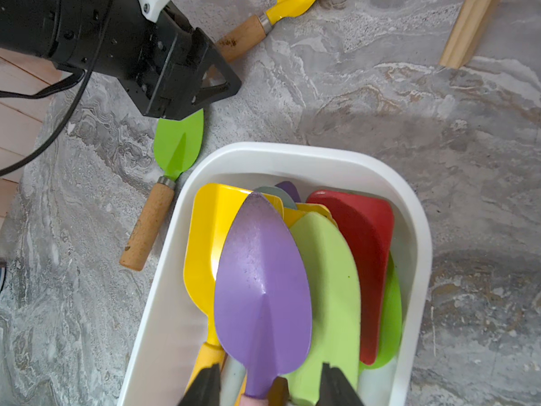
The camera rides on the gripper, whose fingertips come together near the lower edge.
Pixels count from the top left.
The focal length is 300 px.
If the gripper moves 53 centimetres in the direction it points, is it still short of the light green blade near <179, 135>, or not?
Nope.
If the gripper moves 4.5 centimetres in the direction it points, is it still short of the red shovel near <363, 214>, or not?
Yep.
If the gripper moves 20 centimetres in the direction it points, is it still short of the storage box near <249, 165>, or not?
Nope.
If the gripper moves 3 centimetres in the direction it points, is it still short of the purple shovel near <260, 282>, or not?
Yep.
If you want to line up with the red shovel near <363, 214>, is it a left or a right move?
right
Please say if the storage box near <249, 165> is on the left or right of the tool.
left
